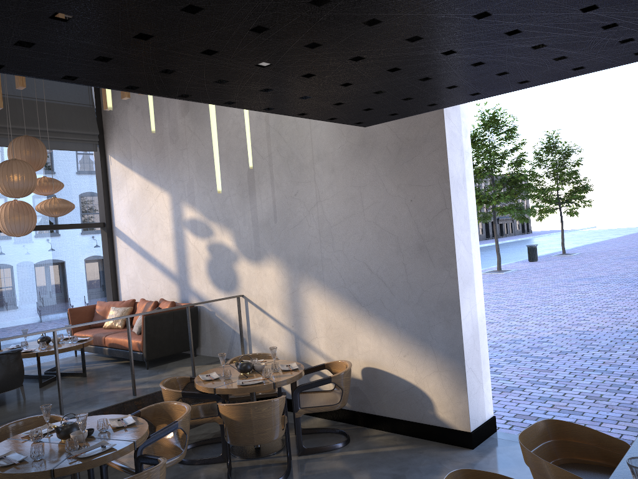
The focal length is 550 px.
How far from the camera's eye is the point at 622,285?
15206 millimetres

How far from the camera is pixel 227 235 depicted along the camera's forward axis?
7173 mm

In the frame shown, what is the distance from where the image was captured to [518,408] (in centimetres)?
617

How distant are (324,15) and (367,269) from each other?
5197 mm

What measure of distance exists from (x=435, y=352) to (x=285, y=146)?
2.86 metres

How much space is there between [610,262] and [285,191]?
65.8ft

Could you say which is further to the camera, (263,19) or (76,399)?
(76,399)

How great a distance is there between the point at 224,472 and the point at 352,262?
7.79ft

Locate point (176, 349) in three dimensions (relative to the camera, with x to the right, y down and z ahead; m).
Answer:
(-1.90, 1.47, 7.37)

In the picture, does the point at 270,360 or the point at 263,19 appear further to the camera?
the point at 270,360

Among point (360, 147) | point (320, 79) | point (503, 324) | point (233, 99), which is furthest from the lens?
point (503, 324)

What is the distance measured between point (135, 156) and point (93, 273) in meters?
2.08

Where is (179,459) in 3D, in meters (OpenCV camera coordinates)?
(-1.10, 1.73, 4.36)

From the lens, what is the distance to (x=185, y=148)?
7.64 meters

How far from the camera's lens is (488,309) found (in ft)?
43.2

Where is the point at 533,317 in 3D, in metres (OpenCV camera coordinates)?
(4.51, 1.64, 11.60)

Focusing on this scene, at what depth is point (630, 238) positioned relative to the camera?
38173 millimetres

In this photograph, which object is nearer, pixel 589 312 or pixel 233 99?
pixel 233 99

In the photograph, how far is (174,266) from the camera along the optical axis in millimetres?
8009

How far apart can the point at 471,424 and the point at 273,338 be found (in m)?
2.60

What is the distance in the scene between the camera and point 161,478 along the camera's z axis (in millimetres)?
3397

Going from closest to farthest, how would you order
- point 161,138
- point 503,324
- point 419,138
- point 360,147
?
point 419,138, point 360,147, point 161,138, point 503,324

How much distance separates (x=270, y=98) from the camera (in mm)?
905
